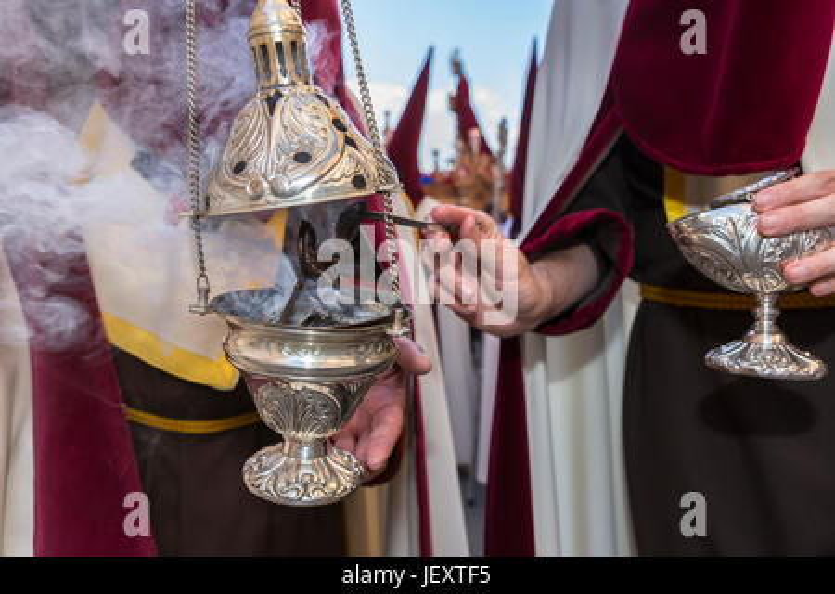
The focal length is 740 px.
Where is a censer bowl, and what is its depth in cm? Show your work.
Position in the image: (307, 396)
Edge pixels: (303, 505), (308, 327)
Apparent span = sqrt((308 - 303)^2 + (505 - 327)^2) = 178 px
Real span ≈ 12.0 cm
Depth = focal length * real span / apparent span = 740 * 12.0 / 178 = 49.9 cm
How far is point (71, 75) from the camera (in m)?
0.66
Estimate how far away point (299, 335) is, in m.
0.48
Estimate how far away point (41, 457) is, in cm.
72.9
